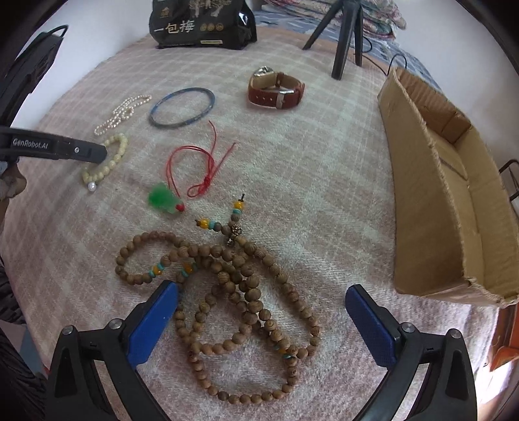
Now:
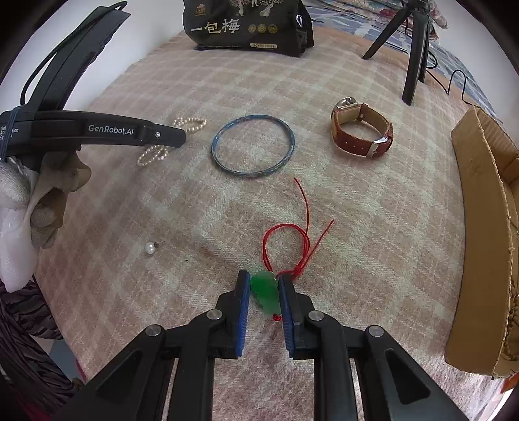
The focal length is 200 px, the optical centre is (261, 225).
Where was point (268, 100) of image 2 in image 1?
[202, 79]
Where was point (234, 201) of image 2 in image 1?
[159, 144]
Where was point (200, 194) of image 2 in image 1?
[135, 143]
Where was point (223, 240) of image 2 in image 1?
[145, 169]
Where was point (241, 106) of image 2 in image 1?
[180, 85]
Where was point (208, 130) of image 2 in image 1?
[151, 102]
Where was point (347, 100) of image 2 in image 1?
[264, 69]
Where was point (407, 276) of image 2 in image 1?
[317, 192]
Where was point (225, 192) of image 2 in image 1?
[154, 139]
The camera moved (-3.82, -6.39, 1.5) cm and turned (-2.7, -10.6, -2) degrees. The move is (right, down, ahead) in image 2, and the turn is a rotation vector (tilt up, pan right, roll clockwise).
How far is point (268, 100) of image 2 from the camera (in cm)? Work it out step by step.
Same point in image 1: (202, 79)
Lens distortion: too large to triangulate
Depth ≈ 17.8 cm
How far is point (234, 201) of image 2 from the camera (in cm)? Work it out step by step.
Same point in image 1: (159, 144)
Lens distortion: too large to triangulate
Depth ≈ 14.3 cm
